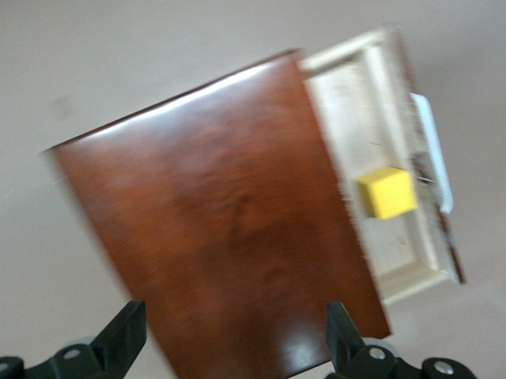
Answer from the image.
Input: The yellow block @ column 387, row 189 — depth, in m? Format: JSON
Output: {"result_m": 0.378}
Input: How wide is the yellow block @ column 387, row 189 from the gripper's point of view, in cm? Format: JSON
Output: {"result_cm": 6.3}
